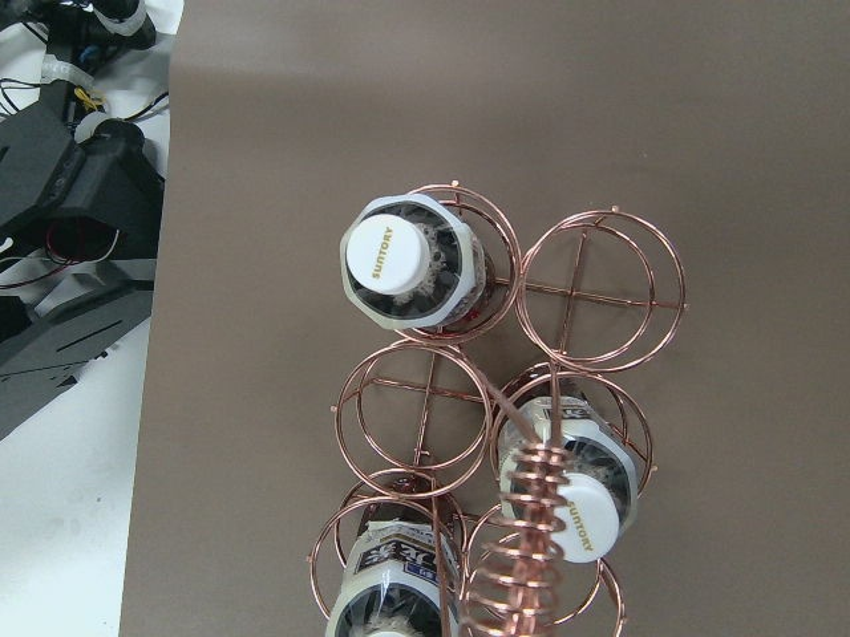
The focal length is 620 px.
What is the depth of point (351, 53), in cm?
45.2
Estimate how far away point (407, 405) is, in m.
0.456
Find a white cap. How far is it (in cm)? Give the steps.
Location: (388, 252)
Opposite edges: (348, 239), (426, 270)
Apparent span = √((426 − 348)² + (270 − 239)²) = 84 px
Physical span ≈ 3.6 cm
Depth = focal length × physical span / apparent span = 620 × 3.6 / 84 = 26.6 cm
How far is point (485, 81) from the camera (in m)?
0.444
